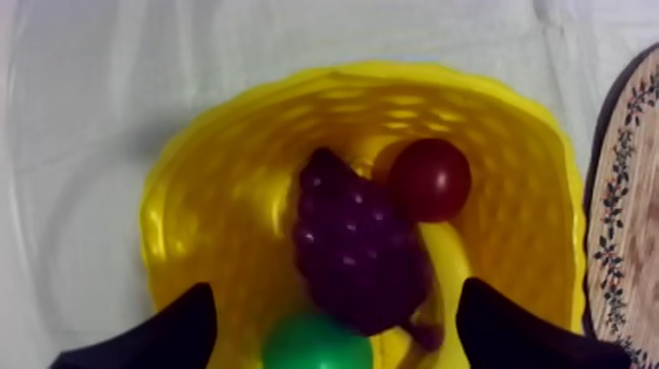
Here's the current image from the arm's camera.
distance from camera to the basket near [353, 108] (mm):
189
the small red fruit near [429, 175] measured width (mm):
51
sensor-to-small red fruit near [429, 175] distance (mm):
218
d(the small red fruit near [429, 175], the basket near [353, 108]) (mm):
64
